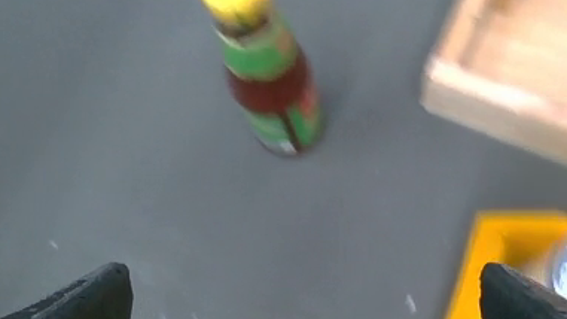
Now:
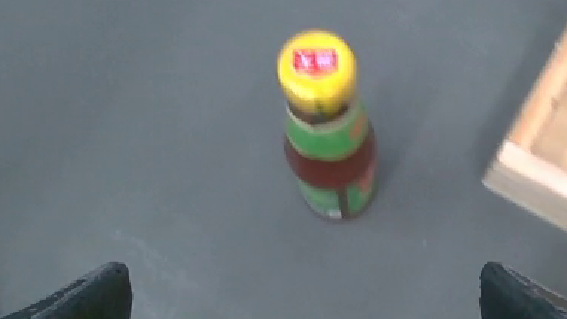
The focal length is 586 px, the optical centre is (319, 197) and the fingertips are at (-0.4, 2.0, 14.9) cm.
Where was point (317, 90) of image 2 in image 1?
[234, 1]
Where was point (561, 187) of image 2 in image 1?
[488, 93]
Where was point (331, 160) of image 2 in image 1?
[265, 79]
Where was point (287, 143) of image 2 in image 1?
[227, 73]
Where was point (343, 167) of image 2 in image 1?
[279, 88]
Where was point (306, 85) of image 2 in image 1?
out of view
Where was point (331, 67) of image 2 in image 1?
out of view
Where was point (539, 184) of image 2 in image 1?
[468, 94]
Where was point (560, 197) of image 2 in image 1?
[488, 104]
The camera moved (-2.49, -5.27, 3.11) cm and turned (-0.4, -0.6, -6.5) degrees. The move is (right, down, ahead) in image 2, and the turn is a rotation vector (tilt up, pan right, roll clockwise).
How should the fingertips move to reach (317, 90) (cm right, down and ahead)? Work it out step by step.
In image 1: (234, 1)
Lens distortion: small
With the camera's turn undone = (234, 1) rotated by (0.4, 0.6, 6.5) degrees = (263, -11)
Parallax in y = -11 - 90 = -101 px
Pixels from centre = -11 - 197 = -208 px
Depth = (focal length * move down - pixels from centre * move ahead) / parallax = (586 * (-5.27) - (-208) * 3.11) / (-101) = (-3088.22 - (-646.88)) / (-101) = -2441.34 / (-101) = 24.2 cm
Right of the camera = (x - centre x) * depth / focal length = (317 - 319) * 24.2 / 586 = -0.1 cm
Down from the camera = (y - centre y) * depth / focal length = (90 - 197) * 24.2 / 586 = -4.4 cm
Offset = (right, down, depth) - fingertips = (-0.1, -4.4, 24.2) - (-0.4, 2.0, 14.9) = (0.3, -6.4, 9.3) cm
Between the fingers? no
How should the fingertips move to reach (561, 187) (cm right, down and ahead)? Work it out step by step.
In image 1: (488, 93)
Lens distortion: small
With the camera's turn undone = (488, 93) rotated by (0.4, 0.6, 6.5) degrees = (506, 109)
Parallax in y = 109 - 187 = -78 px
Pixels from centre = 109 - 197 = -88 px
Depth = (focal length * move down - pixels from centre * move ahead) / parallax = (586 * (-5.27) - (-88) * 3.11) / (-78) = (-3088.22 - (-273.68)) / (-78) = -2814.54 / (-78) = 36.1 cm
Right of the camera: about 15.1 cm
Down from the camera: about -0.6 cm
Offset = (right, down, depth) - fingertips = (15.1, -0.6, 36.1) - (-0.4, 2.0, 14.9) = (15.5, -2.6, 21.2) cm
Between the fingers? no
